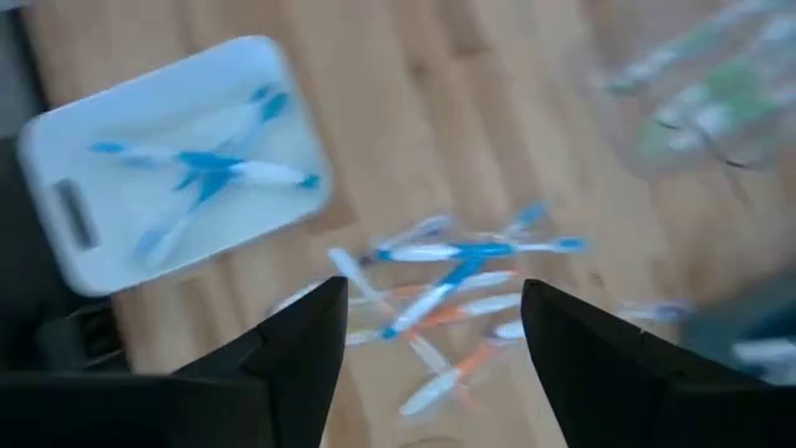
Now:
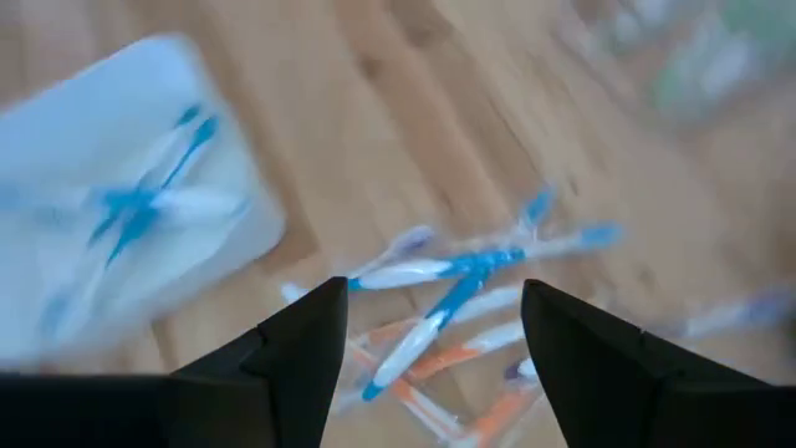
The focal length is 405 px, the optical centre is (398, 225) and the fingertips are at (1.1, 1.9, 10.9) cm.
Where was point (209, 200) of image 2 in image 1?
[281, 172]
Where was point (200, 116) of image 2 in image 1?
[270, 94]
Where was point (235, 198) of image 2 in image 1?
[302, 173]
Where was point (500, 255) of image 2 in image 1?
[497, 247]
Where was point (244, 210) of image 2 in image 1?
[310, 184]
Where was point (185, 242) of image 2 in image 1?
[257, 203]
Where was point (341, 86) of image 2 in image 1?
[390, 85]
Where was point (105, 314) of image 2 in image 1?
[185, 251]
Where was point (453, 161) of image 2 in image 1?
[472, 165]
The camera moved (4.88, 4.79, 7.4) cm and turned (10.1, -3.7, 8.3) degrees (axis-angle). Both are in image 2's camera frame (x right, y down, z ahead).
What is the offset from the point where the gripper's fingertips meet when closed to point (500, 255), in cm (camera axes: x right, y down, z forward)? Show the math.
In image 1: (497, 247)
Lens distortion: small
Corrected for the turn = (497, 247) rotated by (-10.1, 3.7, -8.3) degrees = (535, 304)
Parallax in y = 304 - 255 = 49 px
Pixels from centre = 304 - 225 = 79 px
Depth = (focal length * move down - pixels from centre * move ahead) / parallax = (405 * 4.79 - 79 * 7.4) / 49 = (1939.95 - 584.6) / 49 = 1355.35 / 49 = 27.7 cm
Right of the camera = (x - centre x) * depth / focal length = (500 - 398) * 27.7 / 405 = 7.0 cm
Down from the camera = (y - centre y) * depth / focal length = (255 - 225) * 27.7 / 405 = 2.1 cm
Offset = (right, down, depth) - fingertips = (7.0, 2.1, 27.7) - (1.1, 1.9, 10.9) = (5.9, 0.2, 16.8) cm
Between the fingers? no
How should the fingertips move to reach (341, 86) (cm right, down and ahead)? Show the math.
In image 1: (390, 85)
Lens distortion: small
Corrected for the turn = (390, 85) rotated by (-10.1, 3.7, -8.3) degrees = (402, 162)
Parallax in y = 162 - 86 = 76 px
Pixels from centre = 162 - 225 = -63 px
Depth = (focal length * move down - pixels from centre * move ahead) / parallax = (405 * 4.79 - (-63) * 7.4) / 76 = (1939.95 - (-466.2)) / 76 = 2406.15 / 76 = 31.7 cm
Right of the camera = (x - centre x) * depth / focal length = (341 - 398) * 31.7 / 405 = -4.5 cm
Down from the camera = (y - centre y) * depth / focal length = (86 - 225) * 31.7 / 405 = -10.9 cm
Offset = (right, down, depth) - fingertips = (-4.5, -10.9, 31.7) - (1.1, 1.9, 10.9) = (-5.6, -12.8, 20.8) cm
Between the fingers? no
